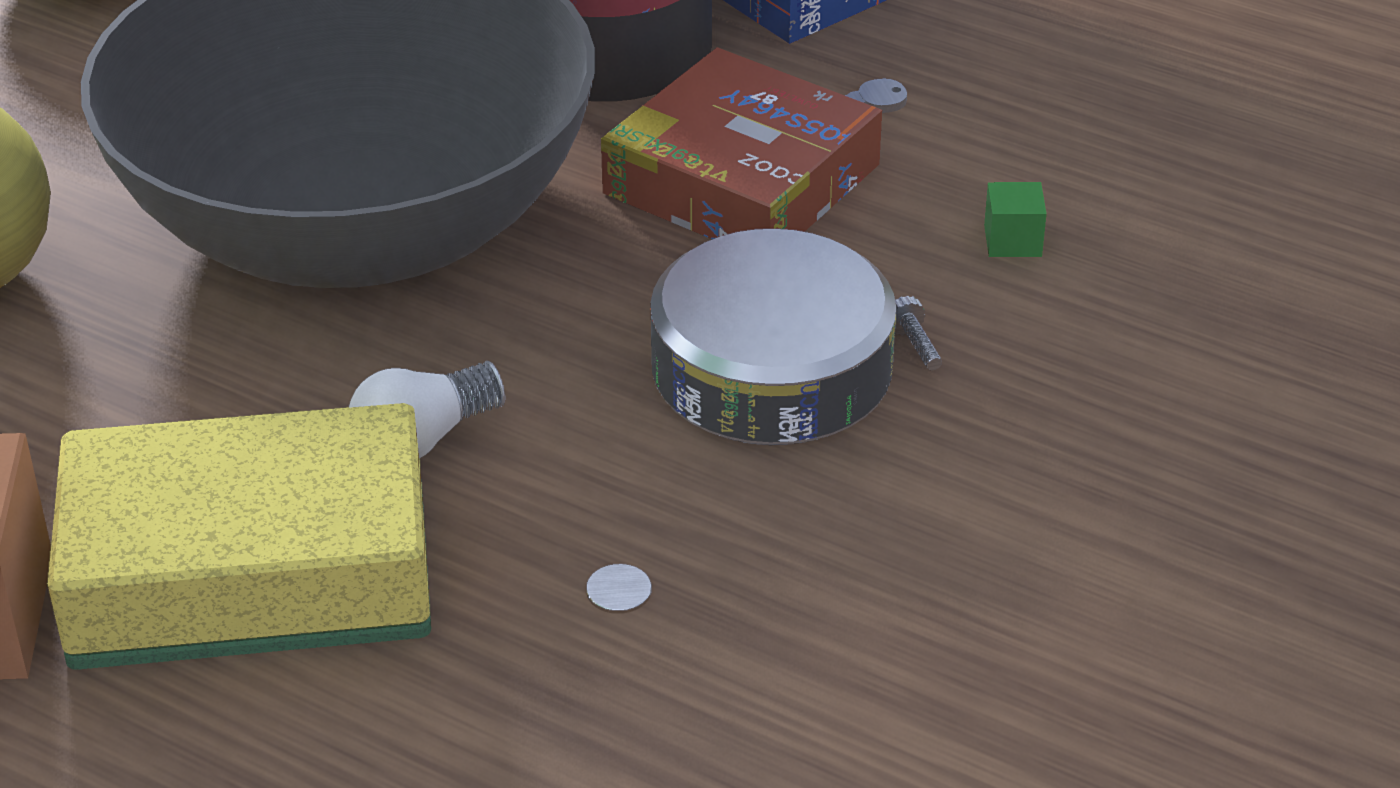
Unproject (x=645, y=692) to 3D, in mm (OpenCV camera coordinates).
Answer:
(-17, 92, 795)

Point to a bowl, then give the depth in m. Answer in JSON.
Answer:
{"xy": [338, 126], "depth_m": 1.017}

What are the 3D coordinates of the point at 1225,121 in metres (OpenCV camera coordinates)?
(0.210, -0.109, 1.031)

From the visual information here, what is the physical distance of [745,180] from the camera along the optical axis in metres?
0.95

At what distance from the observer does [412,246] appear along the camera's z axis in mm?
893

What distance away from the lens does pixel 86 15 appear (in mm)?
1093

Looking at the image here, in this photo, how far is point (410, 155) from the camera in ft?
3.30

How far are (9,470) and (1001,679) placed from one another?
31.3 centimetres

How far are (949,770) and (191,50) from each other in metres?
0.43

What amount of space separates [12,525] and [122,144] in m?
0.21

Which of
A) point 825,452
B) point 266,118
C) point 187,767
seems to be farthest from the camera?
point 266,118

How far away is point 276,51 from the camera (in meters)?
1.01

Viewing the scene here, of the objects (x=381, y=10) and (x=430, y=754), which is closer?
(x=430, y=754)

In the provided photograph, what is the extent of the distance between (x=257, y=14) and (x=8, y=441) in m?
0.27

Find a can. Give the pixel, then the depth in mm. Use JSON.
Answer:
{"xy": [772, 336], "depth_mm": 872}

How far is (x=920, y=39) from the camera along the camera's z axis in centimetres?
107.7

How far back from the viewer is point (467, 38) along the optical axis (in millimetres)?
1012

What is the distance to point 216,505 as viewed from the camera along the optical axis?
0.81 m

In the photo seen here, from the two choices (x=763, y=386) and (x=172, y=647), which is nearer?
(x=172, y=647)
